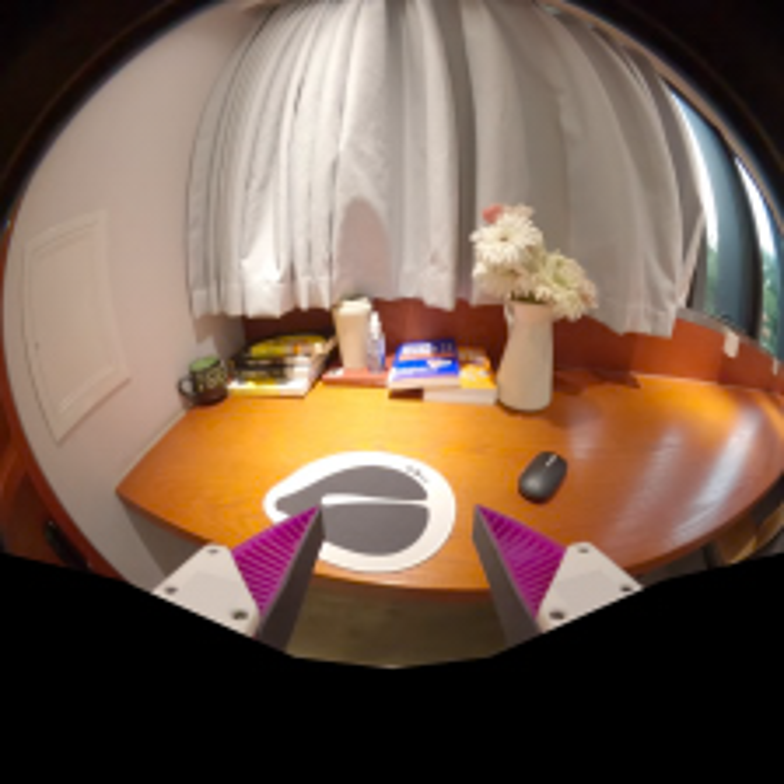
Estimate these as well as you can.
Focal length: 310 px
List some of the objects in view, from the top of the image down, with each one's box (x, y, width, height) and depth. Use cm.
1. white flower vase: [497, 301, 56, 112], 55.9 cm
2. clear plastic bottle: [368, 312, 17, 59], 66.5 cm
3. book: [388, 340, 70, 48], 67.3 cm
4. book: [424, 346, 73, 60], 61.6 cm
5. book: [228, 354, 98, 42], 67.9 cm
6. dark green mug: [178, 357, 50, 49], 60.6 cm
7. book: [322, 364, 66, 24], 69.7 cm
8. book: [231, 364, 81, 18], 69.8 cm
9. black computer mouse: [518, 452, 49, 52], 39.1 cm
10. gray white mouse pad: [262, 452, 193, 118], 39.0 cm

